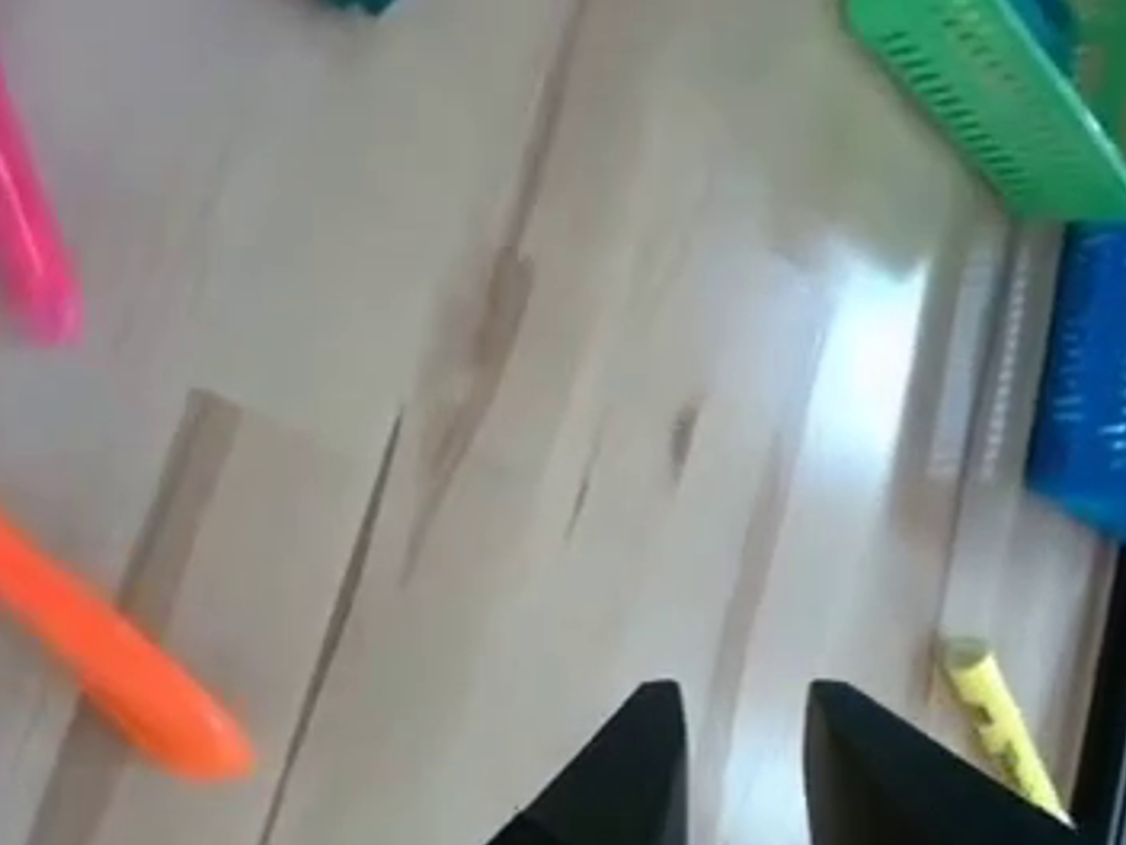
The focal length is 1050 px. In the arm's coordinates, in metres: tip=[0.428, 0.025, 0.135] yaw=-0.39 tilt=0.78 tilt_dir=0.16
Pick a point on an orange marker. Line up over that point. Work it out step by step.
Orange marker: at (142, 689)
Spot straight below the gripper: (275, 650)
Gap right in the image ≈ -0.028 m
Gap up in the image ≈ -0.005 m
Image right, in the arm's axes = (cos(yaw), sin(yaw)) = (cos(-0.39), sin(-0.39)) = (0.925, -0.380)
Image up, in the arm's axes = (-sin(yaw), cos(yaw)) = (0.380, 0.925)
Move = gap right × image right + gap up × image up = -0.028 × (0.925, -0.380) + (-0.005) × (0.380, 0.925) = (-0.028, 0.006) m
New position = tip + move = (0.428, 0.025) + (-0.028, 0.006) = (0.400, 0.031) m
Length of the move = √((-0.028)² + 0.006²) = 0.029 m
Already lined up (within 0.02 m)? 0.029 ≥ 0.02, so no
